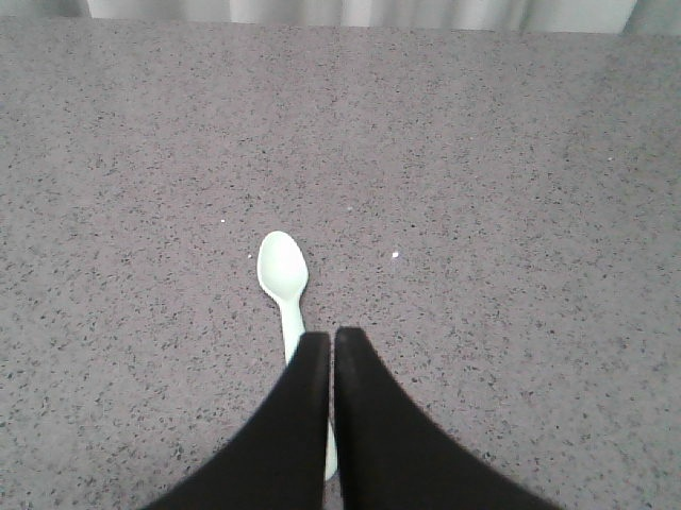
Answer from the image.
<question>What's the straight-line gap from fingertip to the spoon at 282,268?
(1) 24.0 centimeters
(2) 12.5 centimeters</question>
<answer>(1)</answer>
